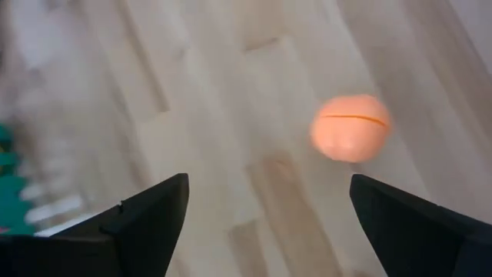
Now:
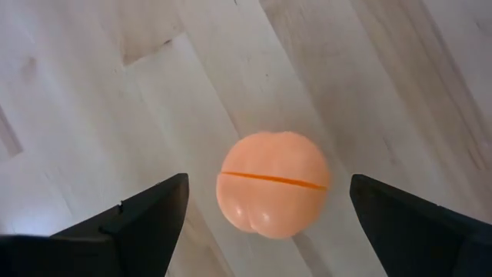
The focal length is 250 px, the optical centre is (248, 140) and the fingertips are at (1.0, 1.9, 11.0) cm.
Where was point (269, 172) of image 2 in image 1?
[353, 115]
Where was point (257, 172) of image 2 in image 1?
[345, 115]
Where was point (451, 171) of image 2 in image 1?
[475, 130]
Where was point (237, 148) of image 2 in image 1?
[327, 105]
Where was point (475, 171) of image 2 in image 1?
out of view
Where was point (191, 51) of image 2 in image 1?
[291, 46]
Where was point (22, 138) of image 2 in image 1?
[170, 101]
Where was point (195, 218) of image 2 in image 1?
[287, 160]
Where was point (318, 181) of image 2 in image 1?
[384, 121]
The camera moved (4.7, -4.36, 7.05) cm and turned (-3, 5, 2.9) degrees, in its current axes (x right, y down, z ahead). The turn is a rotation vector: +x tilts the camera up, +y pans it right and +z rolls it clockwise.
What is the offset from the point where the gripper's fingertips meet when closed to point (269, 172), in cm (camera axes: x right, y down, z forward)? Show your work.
In image 1: (353, 115)
Lens distortion: small
Corrected for the turn = (353, 115) rotated by (3, -5, -2.9) degrees = (327, 98)
Disparity in y = 98 - 172 = -74 px
Pixels from centre = 98 - 140 = -42 px
Depth = (focal length * move down - pixels from centre * move ahead) / disparity = (250 * (-4.36) - (-42) * 7.05) / (-74) = (-1090 - (-296.1)) / (-74) = -793.9 / (-74) = 10.7 cm
Right of the camera = (x - centre x) * depth / focal length = (269 - 248) * 10.7 / 250 = 0.9 cm
Down from the camera = (y - centre y) * depth / focal length = (172 - 140) * 10.7 / 250 = 1.4 cm
Offset = (right, down, depth) - fingertips = (0.9, 1.4, 10.7) - (1.0, 1.9, 11.0) = (-0.1, -0.5, -0.3) cm
Between the fingers? yes
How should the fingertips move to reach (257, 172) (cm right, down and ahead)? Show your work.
In image 1: (345, 115)
Lens distortion: small
Corrected for the turn = (345, 115) rotated by (3, -5, -2.9) degrees = (320, 98)
Disparity in y = 98 - 172 = -74 px
Pixels from centre = 98 - 140 = -42 px
Depth = (focal length * move down - pixels from centre * move ahead) / disparity = (250 * (-4.36) - (-42) * 7.05) / (-74) = (-1090 - (-296.1)) / (-74) = -793.9 / (-74) = 10.7 cm
Right of the camera = (x - centre x) * depth / focal length = (257 - 248) * 10.7 / 250 = 0.4 cm
Down from the camera = (y - centre y) * depth / focal length = (172 - 140) * 10.7 / 250 = 1.4 cm
Offset = (right, down, depth) - fingertips = (0.4, 1.4, 10.7) - (1.0, 1.9, 11.0) = (-0.6, -0.5, -0.3) cm
Between the fingers? yes
